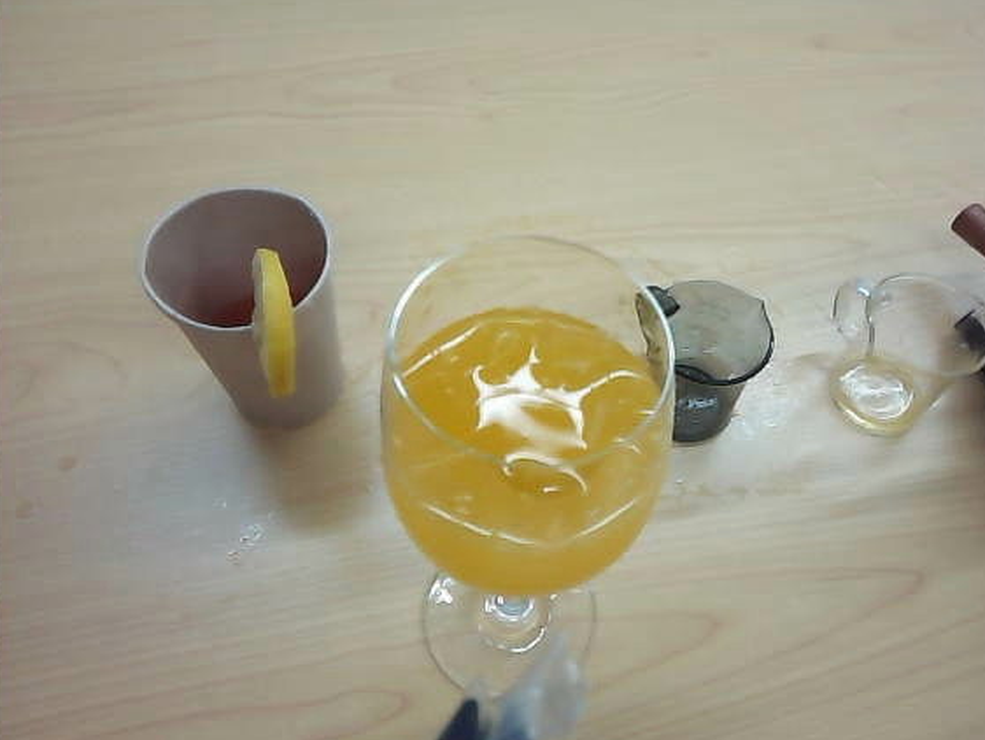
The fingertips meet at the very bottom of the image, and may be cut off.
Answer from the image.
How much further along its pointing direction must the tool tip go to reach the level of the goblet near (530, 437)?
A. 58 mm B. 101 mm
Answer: B.
